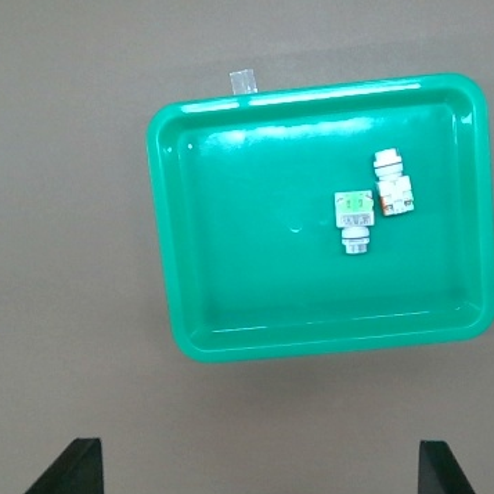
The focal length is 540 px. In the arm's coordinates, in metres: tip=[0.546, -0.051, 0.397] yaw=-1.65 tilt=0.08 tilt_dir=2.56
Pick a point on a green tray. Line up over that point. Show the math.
Green tray: at (251, 168)
Where the gripper would land: (302, 247)
Offset right in the picture: about -0.052 m
Offset up in the picture: about 0.083 m
Picture right, in the arm's axes = (cos(yaw), sin(yaw)) = (cos(-1.65), sin(-1.65)) = (-0.079, -0.997)
Picture up, in the arm's axes = (-sin(yaw), cos(yaw)) = (0.997, -0.079)
Move = offset right * picture right + offset up * picture up = -0.052 * (-0.079, -0.997) + 0.083 * (0.997, -0.079) = (0.087, 0.045) m
Target = tip + move = (0.546, -0.051) + (0.087, 0.045) = (0.633, -0.006) m
Distance to move = sqrt(0.087^2 + 0.045^2) = 0.098 m
Lined up to begin with (within 0.02 m)? 0.098 >= 0.02, so no
